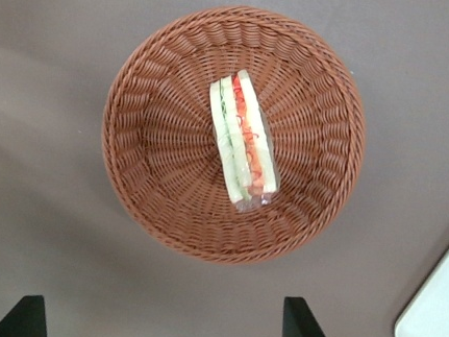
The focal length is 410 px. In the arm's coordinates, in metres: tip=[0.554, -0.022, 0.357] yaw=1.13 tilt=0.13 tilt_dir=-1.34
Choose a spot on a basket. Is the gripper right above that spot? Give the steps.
Basket: pixel (164, 141)
Where the gripper would land: (215, 146)
Gap right in the image ≈ -0.065 m
Gap up in the image ≈ 0.004 m
Image right, in the arm's axes = (cos(yaw), sin(yaw)) = (cos(1.13), sin(1.13)) = (0.427, 0.904)
Image up, in the arm's axes = (-sin(yaw), cos(yaw)) = (-0.904, 0.427)
Move = gap right × image right + gap up × image up = -0.065 × (0.427, 0.904) + 0.004 × (-0.904, 0.427) = (-0.031, -0.057) m
Target = tip + move = (0.554, -0.022) + (-0.031, -0.057) = (0.523, -0.079) m
Distance to move = √((-0.031)² + (-0.057)²) = 0.065 m
Lined up (within 0.02 m)? 0.065 ≥ 0.02, so no
